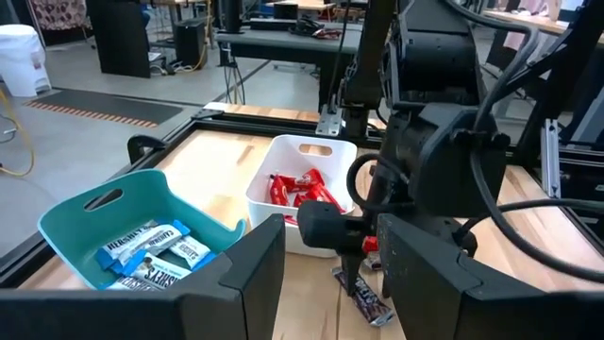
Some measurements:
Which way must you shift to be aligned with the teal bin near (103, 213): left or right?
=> left
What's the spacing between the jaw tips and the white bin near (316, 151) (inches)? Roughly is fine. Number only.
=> 17
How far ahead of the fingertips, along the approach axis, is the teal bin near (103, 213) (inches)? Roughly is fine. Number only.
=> 10
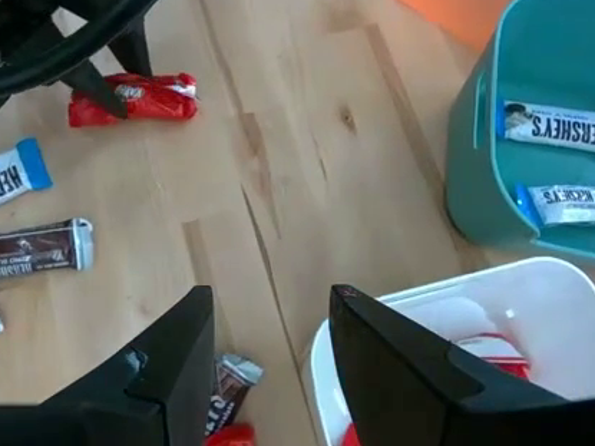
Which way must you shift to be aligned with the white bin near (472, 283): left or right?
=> right
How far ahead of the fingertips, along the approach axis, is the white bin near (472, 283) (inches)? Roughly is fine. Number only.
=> 4
